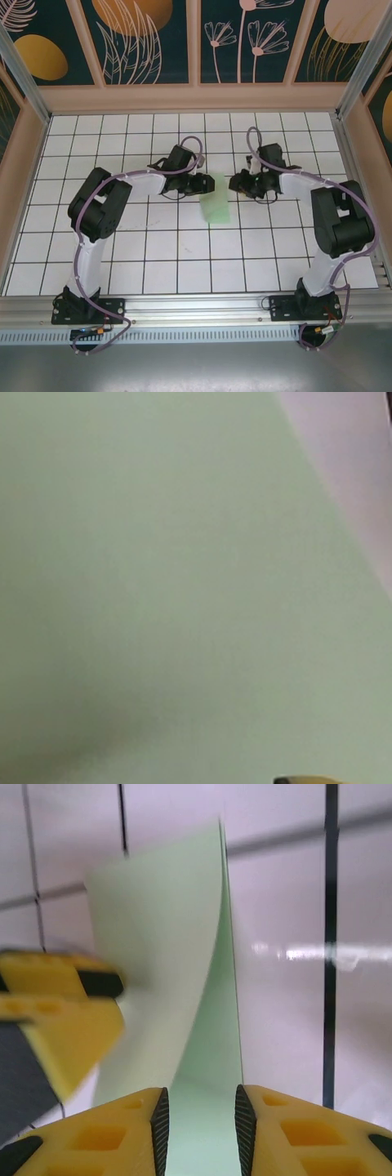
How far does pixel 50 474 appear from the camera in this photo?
0.326 feet

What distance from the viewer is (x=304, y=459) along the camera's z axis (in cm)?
13.6

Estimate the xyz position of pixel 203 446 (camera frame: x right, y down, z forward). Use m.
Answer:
(0.001, -0.022, 0.118)

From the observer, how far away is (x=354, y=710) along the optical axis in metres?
0.151

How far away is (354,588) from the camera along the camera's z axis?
148mm

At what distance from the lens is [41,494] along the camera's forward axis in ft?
0.324

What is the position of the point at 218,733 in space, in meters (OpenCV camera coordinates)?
(0.003, 0.023, 0.126)

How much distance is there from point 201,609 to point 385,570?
0.051 meters

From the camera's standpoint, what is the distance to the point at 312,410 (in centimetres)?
13.6

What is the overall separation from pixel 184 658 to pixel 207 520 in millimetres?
22

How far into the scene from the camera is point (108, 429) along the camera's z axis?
10.5 centimetres

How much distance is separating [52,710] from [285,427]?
6.3 centimetres

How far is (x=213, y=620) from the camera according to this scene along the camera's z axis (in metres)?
0.123

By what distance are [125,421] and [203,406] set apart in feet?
0.052

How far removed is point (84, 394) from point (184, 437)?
0.063 ft

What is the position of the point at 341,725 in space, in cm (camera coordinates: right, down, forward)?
(2.7, 2.6, 14.9)

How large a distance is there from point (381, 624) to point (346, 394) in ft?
0.151

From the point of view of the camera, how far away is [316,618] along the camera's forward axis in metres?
0.141
